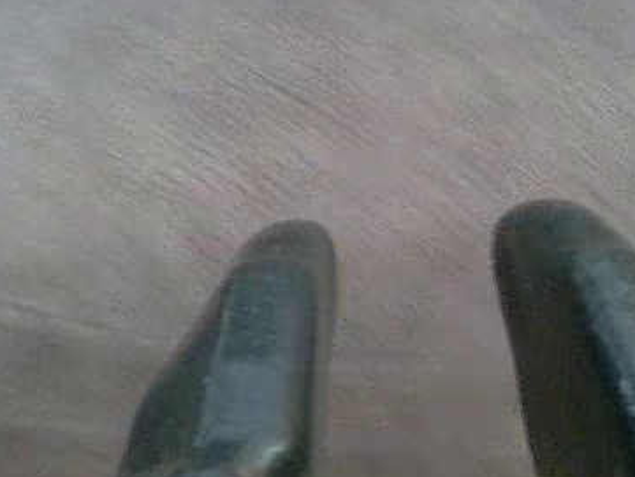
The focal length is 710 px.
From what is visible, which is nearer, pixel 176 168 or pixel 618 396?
pixel 618 396

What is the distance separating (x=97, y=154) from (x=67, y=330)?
0.06m

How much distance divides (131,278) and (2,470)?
0.09 m

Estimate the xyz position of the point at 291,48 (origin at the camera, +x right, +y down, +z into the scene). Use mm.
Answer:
(-9, -64, 243)

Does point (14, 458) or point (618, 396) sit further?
point (14, 458)

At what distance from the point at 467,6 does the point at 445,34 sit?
0.01m

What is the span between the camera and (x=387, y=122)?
0.23 metres

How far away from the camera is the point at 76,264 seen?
0.727ft

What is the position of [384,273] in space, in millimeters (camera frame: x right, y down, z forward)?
(21, 11, 222)

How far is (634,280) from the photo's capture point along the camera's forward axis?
0.07 m

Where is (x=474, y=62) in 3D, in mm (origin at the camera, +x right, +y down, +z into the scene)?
(52, -58, 237)

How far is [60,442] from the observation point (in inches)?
9.60

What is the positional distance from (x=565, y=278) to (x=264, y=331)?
0.102 feet

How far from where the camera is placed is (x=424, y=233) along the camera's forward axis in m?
0.22

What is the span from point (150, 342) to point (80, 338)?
0.87 inches

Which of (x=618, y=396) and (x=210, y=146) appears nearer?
(x=618, y=396)

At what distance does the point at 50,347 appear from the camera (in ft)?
0.74

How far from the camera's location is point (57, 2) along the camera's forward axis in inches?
10.46

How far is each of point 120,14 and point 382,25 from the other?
0.305ft

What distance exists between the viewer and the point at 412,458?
10.16 inches

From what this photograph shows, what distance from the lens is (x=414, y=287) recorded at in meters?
0.22
